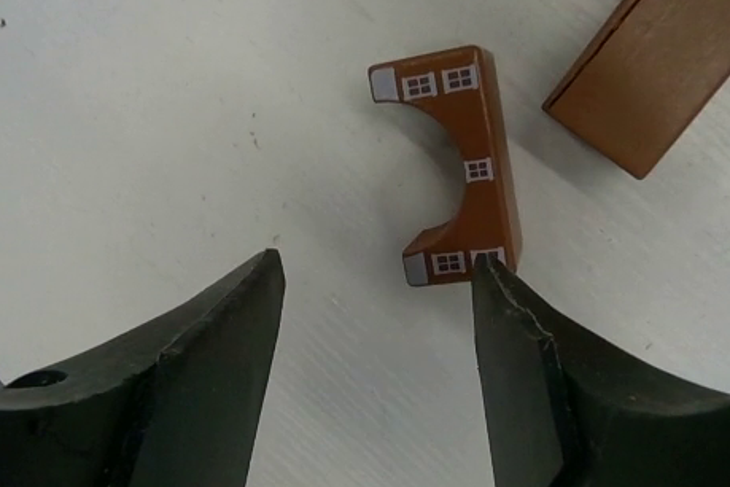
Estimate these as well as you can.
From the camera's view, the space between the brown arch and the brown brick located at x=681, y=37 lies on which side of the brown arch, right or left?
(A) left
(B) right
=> (B) right
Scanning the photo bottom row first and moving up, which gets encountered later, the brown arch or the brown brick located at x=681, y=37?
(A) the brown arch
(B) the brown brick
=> (B) the brown brick
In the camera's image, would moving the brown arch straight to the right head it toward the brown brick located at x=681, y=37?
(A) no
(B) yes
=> (B) yes
